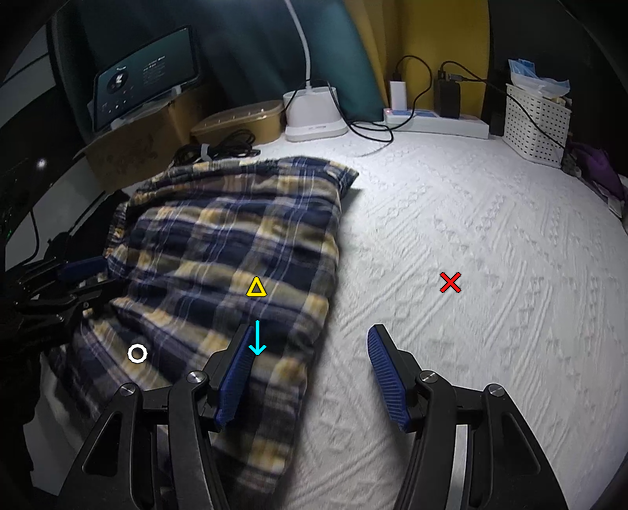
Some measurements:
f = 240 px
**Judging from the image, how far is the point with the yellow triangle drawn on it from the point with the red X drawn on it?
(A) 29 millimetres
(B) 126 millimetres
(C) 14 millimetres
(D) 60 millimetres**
(B) 126 millimetres

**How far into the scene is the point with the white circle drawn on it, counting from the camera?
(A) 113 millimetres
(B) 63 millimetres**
(A) 113 millimetres

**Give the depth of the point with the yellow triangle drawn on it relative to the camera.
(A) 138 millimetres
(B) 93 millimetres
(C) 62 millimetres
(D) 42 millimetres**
(A) 138 millimetres

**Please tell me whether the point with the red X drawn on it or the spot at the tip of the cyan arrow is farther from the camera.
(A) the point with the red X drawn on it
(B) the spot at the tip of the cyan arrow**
(A) the point with the red X drawn on it

